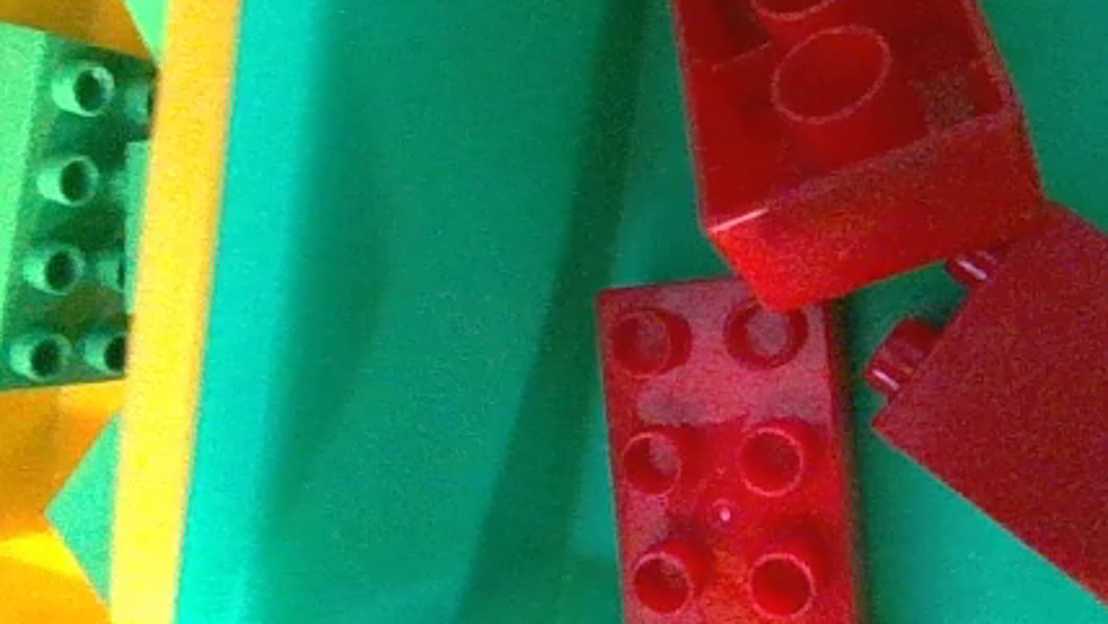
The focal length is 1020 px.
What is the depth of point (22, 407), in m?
0.20
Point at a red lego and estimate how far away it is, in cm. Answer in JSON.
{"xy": [728, 420], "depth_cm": 13.2}
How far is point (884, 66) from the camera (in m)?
0.10
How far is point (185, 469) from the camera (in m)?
0.10
